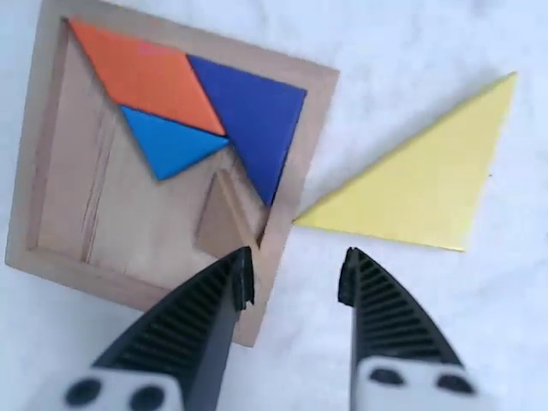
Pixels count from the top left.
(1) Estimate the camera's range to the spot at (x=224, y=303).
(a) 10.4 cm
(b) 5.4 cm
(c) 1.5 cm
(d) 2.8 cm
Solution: (a)
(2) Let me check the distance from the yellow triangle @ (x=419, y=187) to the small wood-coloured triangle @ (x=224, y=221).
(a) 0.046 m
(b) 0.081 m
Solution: (b)
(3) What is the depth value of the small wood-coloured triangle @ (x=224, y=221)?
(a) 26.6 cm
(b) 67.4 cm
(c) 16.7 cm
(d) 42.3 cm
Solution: (c)
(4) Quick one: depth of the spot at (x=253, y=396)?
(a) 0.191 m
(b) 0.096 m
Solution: (a)
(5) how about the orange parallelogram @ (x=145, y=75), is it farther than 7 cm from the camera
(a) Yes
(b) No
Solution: (a)
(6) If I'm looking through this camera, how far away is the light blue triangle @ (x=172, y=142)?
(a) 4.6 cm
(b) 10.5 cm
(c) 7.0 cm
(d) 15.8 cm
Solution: (d)
